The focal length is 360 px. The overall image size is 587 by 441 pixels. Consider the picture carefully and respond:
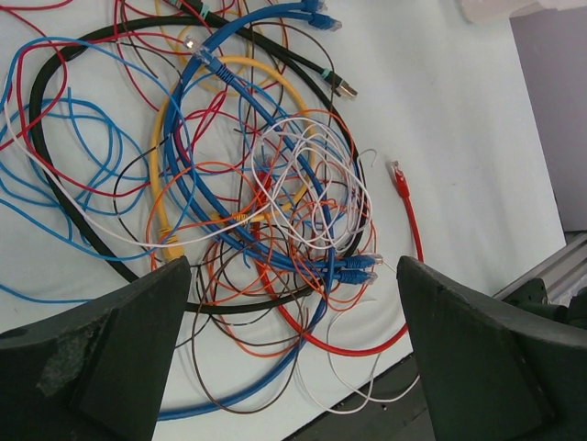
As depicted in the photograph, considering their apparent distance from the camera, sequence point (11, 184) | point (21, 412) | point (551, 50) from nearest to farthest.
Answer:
point (21, 412)
point (11, 184)
point (551, 50)

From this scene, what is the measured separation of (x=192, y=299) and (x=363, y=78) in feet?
0.988

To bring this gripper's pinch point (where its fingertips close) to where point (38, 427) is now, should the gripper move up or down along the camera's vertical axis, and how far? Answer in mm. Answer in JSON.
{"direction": "down", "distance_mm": 20}

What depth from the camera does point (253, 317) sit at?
30.4 centimetres

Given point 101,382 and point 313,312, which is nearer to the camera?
point 101,382

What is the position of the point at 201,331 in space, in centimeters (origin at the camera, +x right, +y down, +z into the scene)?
(-7.5, 8.5, 28.1)

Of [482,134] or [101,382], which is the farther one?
[482,134]

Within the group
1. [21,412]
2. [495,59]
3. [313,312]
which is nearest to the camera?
[21,412]

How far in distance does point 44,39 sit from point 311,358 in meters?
0.322

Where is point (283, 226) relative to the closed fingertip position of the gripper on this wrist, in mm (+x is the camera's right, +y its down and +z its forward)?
(-9, -15, 163)

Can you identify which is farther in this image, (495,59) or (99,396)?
(495,59)

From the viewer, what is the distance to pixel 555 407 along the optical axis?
61 mm

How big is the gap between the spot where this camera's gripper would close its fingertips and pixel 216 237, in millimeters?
155

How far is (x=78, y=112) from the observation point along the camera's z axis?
0.253 m

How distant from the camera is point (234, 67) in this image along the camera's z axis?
1.046 feet

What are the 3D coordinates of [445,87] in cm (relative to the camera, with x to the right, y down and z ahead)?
(20.3, -18.4, 48.5)

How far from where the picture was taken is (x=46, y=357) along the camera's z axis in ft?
0.211

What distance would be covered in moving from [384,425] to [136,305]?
349 mm

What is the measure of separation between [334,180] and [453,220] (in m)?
0.196

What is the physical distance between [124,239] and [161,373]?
0.158 m

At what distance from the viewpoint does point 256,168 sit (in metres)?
0.314

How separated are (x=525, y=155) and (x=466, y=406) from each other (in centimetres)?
60.8

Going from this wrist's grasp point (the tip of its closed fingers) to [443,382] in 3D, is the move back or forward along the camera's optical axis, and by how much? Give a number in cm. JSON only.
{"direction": "back", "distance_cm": 4.5}

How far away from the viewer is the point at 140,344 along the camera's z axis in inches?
4.03

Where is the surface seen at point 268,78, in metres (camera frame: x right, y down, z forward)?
(-0.027, -0.136, 0.337)

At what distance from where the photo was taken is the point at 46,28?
24.9cm

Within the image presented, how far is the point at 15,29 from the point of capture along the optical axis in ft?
0.786
